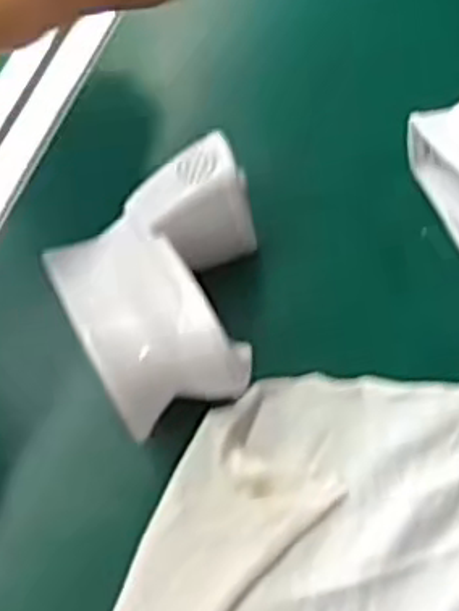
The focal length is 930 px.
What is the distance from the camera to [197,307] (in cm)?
37.5

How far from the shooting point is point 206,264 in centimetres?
42.1

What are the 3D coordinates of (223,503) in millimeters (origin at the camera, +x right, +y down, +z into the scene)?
(-2, 84, 406)

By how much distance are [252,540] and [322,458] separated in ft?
0.16

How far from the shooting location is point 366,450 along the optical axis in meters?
0.42

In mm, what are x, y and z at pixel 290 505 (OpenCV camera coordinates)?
(26, 84, 404)

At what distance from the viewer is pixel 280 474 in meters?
0.41

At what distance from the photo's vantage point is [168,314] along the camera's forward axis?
38.0 cm

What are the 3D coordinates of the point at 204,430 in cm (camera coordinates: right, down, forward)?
(-1.1, 5.4, 41.3)

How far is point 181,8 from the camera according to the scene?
0.64 m

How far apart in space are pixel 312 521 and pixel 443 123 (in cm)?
19.3

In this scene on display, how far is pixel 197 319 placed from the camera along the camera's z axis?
0.37m

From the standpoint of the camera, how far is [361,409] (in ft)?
1.40

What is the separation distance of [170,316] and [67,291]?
48 millimetres

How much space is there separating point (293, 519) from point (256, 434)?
4.0cm

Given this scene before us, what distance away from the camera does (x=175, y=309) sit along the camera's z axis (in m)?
0.38
